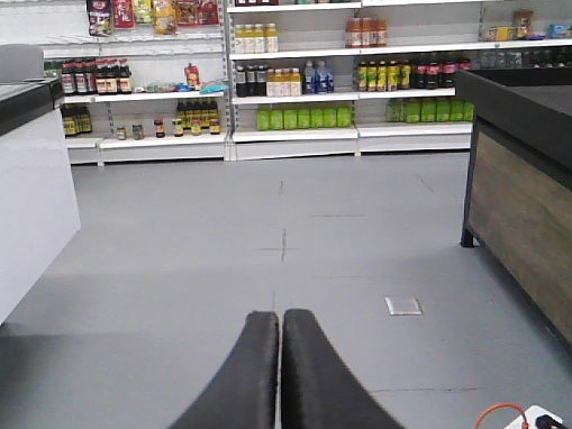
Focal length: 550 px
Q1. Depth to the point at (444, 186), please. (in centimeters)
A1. Estimated at 325.7 cm.

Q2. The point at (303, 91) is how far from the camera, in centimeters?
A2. Looks like 397.7 cm.

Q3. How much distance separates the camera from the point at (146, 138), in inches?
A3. Somewhere near 159.9 in.

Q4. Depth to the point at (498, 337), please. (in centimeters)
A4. About 180.8 cm.

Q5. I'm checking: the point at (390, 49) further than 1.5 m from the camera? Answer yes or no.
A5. yes

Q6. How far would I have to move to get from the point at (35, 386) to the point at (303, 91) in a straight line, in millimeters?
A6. Estimated: 2840 mm.

